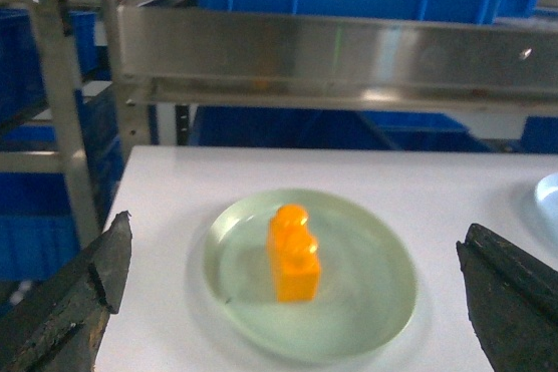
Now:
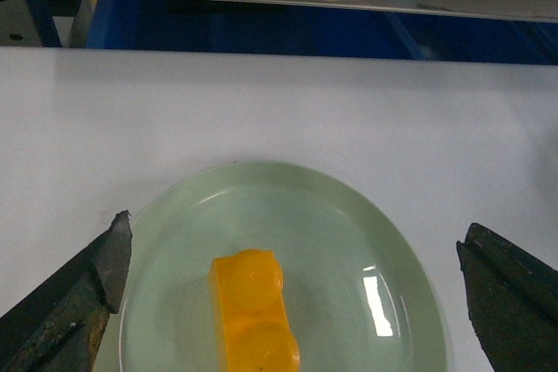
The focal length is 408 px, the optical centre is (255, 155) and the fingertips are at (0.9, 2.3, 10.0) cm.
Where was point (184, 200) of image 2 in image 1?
[252, 207]
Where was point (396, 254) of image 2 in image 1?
[387, 239]
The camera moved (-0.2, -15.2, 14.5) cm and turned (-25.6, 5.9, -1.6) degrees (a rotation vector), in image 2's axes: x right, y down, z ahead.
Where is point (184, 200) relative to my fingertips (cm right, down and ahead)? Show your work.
Match in image 1: (252, 207)
Lens distortion: small
Without the rotation = (252, 207) rotated by (25.6, -5.9, 1.6) degrees = (209, 19)
Shift in y = 19 − 200 = -181 px
Pixels from centre = 19 − 155 = -136 px
Depth = (focal length × move down − pixels from centre × move ahead) ÷ shift = (408 × (-15.2) − (-136) × 14.5) ÷ (-181) = (-6201.6 − (-1972)) ÷ (-181) = -4229.6 ÷ (-181) = 23.4 cm
Right of the camera = (x − centre x) × depth ÷ focal length = (184 − 255) × 23.4 ÷ 408 = -4.1 cm
Down from the camera = (y − centre y) × depth ÷ focal length = (200 − 155) × 23.4 ÷ 408 = 2.6 cm
Offset = (right, down, depth) − fingertips = (-4.1, 2.6, 23.4) − (0.9, 2.3, 10.0) = (-5.0, 0.3, 13.4) cm
If I closed now, would that point be between the fingertips? no
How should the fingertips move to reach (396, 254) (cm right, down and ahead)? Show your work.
Match in image 1: (387, 239)
Lens distortion: small
Without the rotation = (387, 239) rotated by (25.6, -5.9, 1.6) degrees = (342, 57)
Shift in y = 57 − 254 = -197 px
Pixels from centre = 57 − 155 = -98 px
Depth = (focal length × move down − pixels from centre × move ahead) ÷ shift = (408 × (-15.2) − (-98) × 14.5) ÷ (-197) = (-6201.6 − (-1421)) ÷ (-197) = -4780.6 ÷ (-197) = 24.3 cm
Right of the camera = (x − centre x) × depth ÷ focal length = (396 − 255) × 24.3 ÷ 408 = 8.4 cm
Down from the camera = (y − centre y) × depth ÷ focal length = (254 − 155) × 24.3 ÷ 408 = 5.9 cm
Offset = (right, down, depth) − fingertips = (8.4, 5.9, 24.3) − (0.9, 2.3, 10.0) = (7.5, 3.6, 14.3) cm
If I closed now, would that point be between the fingertips? no
